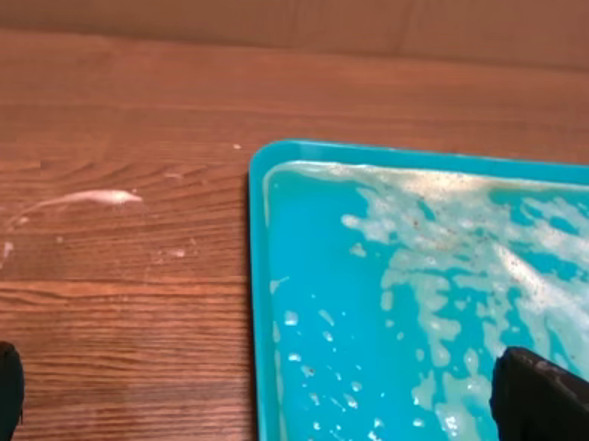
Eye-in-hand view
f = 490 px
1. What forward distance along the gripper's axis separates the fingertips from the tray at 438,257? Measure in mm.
220
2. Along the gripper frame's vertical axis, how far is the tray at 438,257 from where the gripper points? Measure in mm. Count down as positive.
118
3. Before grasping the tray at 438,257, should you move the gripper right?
Yes
